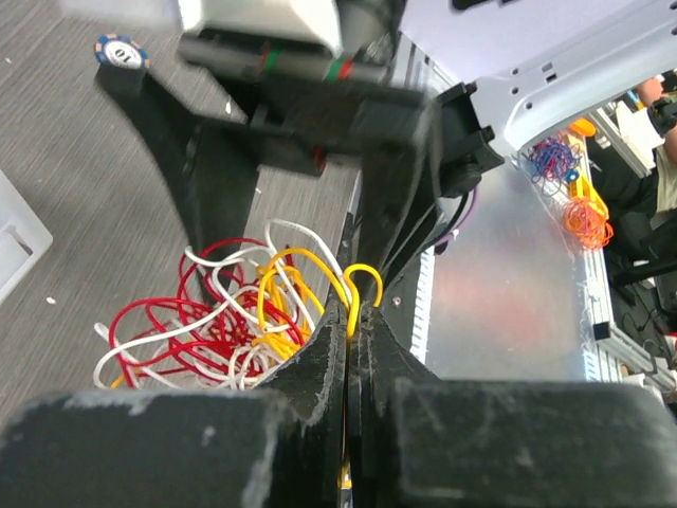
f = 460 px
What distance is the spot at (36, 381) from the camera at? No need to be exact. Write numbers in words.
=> Twenty-seven centimetres
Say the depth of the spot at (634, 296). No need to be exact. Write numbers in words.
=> Three hundred nineteen centimetres
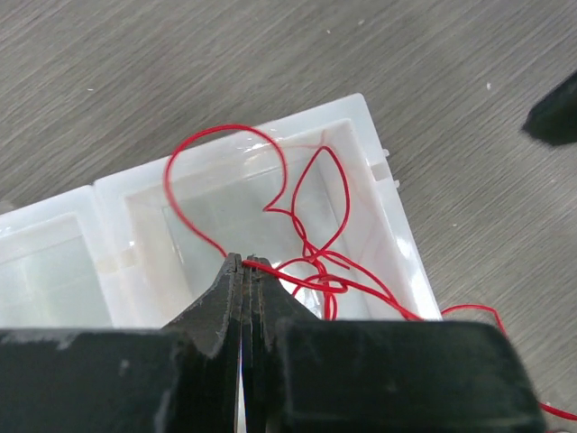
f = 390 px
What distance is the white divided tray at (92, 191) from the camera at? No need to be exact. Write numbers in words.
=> Sixteen centimetres
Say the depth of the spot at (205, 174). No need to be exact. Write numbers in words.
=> Seventeen centimetres
